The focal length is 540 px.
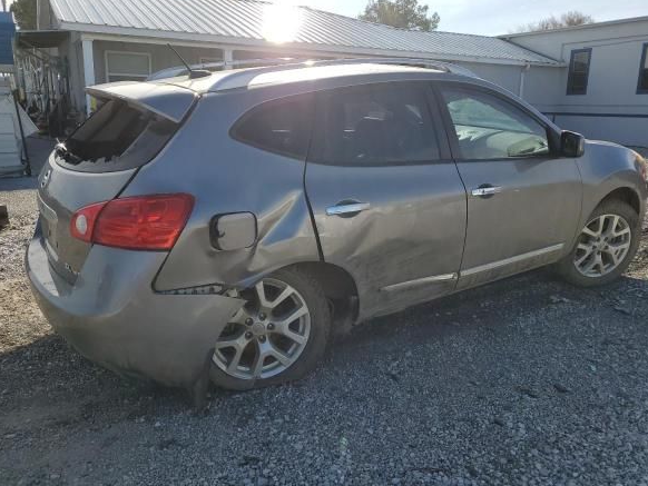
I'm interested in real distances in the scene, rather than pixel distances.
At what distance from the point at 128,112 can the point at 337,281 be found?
1447mm

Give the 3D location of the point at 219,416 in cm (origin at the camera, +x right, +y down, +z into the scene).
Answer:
(-52, 88, 274)

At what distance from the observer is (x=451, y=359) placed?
331 centimetres

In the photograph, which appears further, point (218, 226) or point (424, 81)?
point (424, 81)

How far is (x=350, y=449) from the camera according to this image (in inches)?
98.5

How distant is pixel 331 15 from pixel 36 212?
14342 millimetres

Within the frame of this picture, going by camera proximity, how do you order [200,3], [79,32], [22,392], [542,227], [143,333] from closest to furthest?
[143,333] → [22,392] → [542,227] → [79,32] → [200,3]

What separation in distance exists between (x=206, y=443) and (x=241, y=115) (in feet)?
5.17

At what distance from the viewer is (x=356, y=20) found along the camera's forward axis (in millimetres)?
18853

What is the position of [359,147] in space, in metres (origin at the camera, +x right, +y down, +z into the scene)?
(0.20, -0.53, 3.02)

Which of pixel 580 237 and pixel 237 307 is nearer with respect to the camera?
pixel 237 307

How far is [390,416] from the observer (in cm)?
275

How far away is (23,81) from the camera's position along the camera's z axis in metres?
29.5

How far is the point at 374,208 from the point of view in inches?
116

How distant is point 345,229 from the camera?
2.86m

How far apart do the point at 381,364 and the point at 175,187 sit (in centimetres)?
164

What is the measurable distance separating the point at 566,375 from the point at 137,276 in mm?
2418

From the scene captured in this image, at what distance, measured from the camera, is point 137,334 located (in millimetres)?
2409

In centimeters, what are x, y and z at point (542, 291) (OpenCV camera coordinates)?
(174, 39, 435)

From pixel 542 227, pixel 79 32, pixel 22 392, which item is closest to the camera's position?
pixel 22 392

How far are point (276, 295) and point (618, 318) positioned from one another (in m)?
2.56

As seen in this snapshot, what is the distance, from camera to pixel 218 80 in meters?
2.82

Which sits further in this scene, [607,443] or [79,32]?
[79,32]
